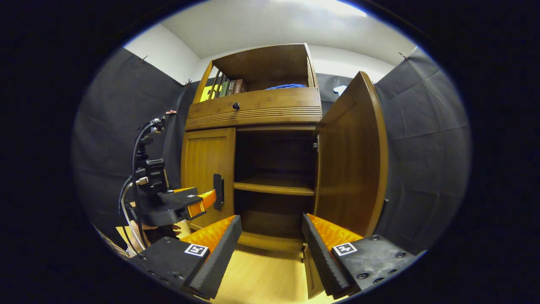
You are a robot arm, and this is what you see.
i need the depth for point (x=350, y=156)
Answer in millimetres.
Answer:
168 mm
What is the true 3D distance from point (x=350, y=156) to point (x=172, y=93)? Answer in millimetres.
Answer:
1461 mm
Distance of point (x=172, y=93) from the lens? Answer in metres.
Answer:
0.906 m
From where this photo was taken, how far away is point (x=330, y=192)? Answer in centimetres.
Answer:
24.3 cm
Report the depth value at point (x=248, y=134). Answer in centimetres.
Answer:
51.8 cm
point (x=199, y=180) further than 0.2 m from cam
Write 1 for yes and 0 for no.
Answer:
1
